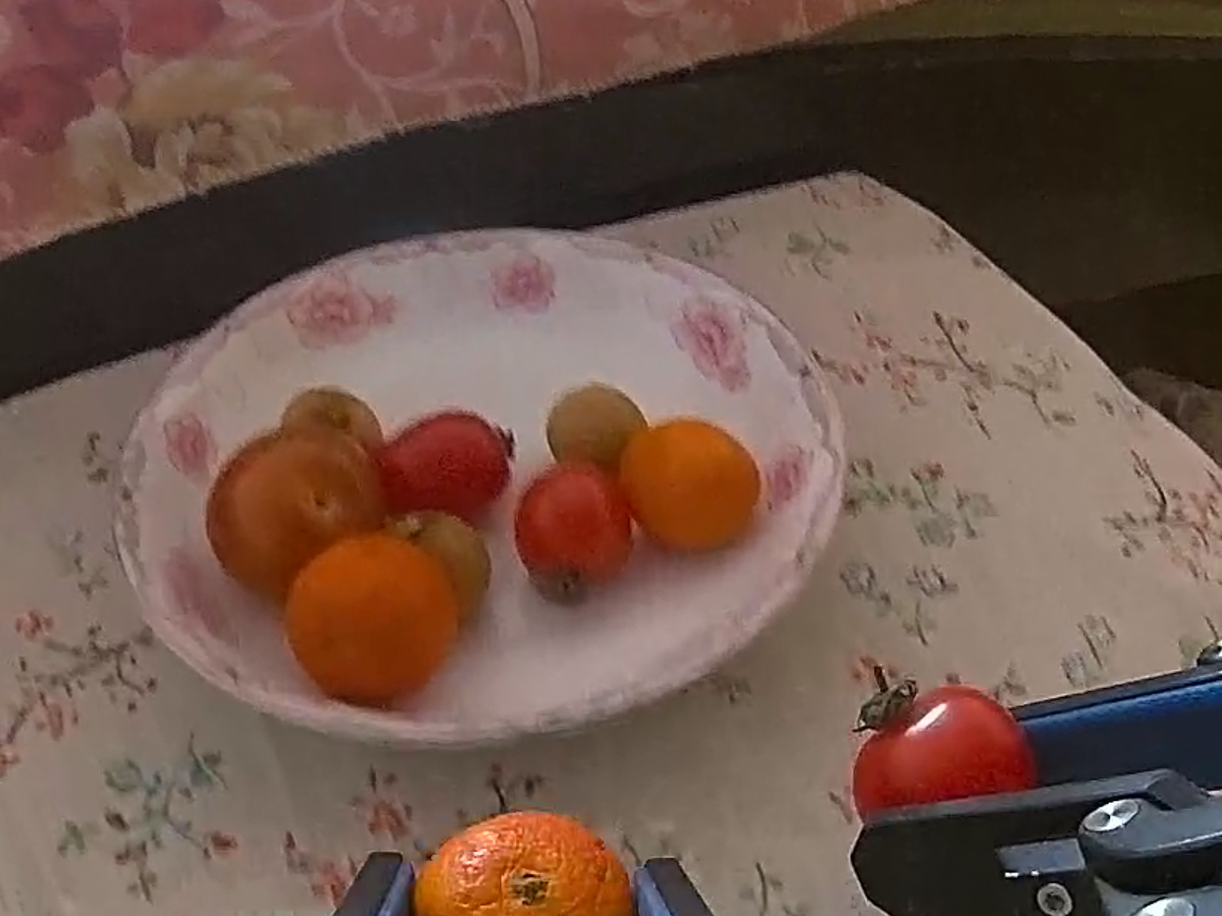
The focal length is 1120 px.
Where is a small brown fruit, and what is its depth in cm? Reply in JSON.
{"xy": [588, 424], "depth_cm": 27.7}
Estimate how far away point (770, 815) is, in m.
0.236
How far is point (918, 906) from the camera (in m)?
0.149
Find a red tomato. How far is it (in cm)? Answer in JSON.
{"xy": [952, 740], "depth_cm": 15.8}
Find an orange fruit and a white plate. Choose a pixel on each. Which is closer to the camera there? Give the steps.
Orange fruit: at (521, 915), depth ≈ 13.6 cm
White plate: at (497, 322), depth ≈ 32.7 cm
Comparison: 13.6 < 32.7
Answer: orange fruit
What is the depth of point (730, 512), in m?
0.259
